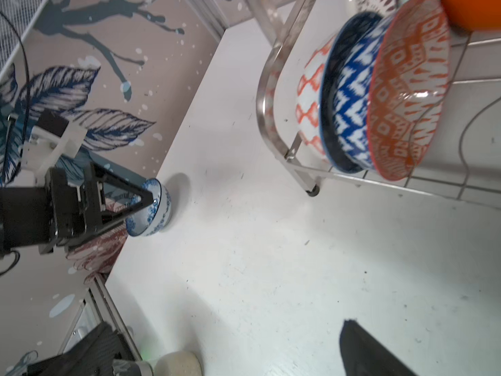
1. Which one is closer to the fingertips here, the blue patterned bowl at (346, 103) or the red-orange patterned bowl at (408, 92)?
The blue patterned bowl.
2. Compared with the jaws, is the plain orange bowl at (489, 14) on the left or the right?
Right.
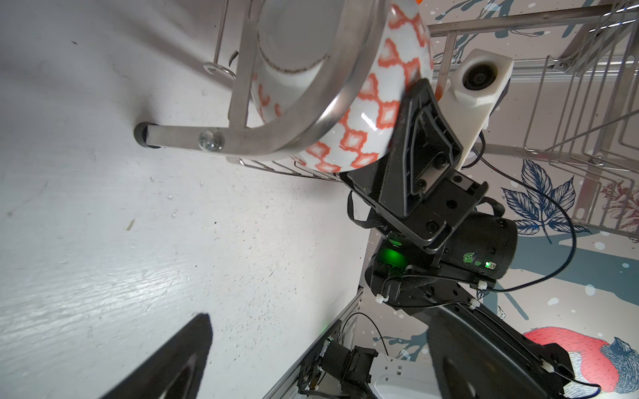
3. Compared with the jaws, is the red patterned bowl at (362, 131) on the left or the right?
Right.
